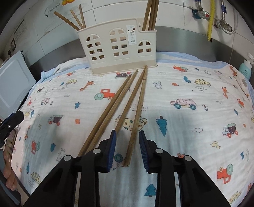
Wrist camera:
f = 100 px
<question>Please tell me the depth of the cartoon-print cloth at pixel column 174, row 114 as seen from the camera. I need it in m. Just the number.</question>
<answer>0.150</answer>
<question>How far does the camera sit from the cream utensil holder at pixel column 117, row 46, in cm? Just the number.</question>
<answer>20.1</answer>
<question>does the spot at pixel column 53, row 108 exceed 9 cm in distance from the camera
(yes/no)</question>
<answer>yes</answer>
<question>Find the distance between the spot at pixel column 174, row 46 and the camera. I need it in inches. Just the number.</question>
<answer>11.0</answer>
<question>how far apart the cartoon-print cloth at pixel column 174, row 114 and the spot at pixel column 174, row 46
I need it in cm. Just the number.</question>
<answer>29.0</answer>
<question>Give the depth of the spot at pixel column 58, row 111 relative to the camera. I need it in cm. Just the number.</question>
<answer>19.4</answer>
